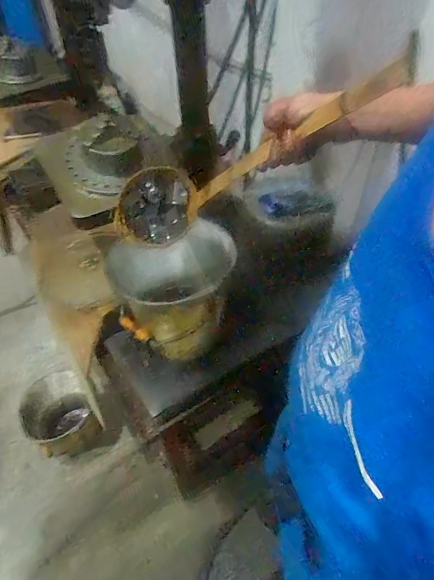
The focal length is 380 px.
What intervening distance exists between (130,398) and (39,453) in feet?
2.319

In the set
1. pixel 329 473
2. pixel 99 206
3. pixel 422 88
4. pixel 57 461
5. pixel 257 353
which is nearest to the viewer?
pixel 422 88

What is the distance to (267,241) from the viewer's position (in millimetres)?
837

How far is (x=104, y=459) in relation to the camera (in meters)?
1.322

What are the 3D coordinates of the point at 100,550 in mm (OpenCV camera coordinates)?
(-352, 787, 1145)

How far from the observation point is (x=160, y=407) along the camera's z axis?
2.506 ft

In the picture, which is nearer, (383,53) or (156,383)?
(156,383)

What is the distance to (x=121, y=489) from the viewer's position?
1272 mm

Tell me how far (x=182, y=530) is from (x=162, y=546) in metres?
0.073

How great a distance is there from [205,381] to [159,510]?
69.9 centimetres

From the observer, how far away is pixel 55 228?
1.013m

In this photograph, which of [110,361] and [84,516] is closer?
[110,361]

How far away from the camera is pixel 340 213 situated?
835mm

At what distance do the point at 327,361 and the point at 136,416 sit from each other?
0.555 m

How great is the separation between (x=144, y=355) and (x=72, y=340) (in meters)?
0.271

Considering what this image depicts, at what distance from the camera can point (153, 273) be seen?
2.740ft

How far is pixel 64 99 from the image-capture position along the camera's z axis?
4.369 ft

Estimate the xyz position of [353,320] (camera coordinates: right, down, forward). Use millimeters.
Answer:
(105, 23, 292)

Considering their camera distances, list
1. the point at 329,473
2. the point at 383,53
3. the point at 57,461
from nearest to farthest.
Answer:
the point at 329,473, the point at 383,53, the point at 57,461

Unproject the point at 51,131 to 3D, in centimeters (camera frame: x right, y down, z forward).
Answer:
(-60.5, -57.9, 138.5)

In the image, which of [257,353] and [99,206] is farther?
[257,353]

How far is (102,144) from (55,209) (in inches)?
15.33

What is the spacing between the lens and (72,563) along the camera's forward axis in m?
1.117
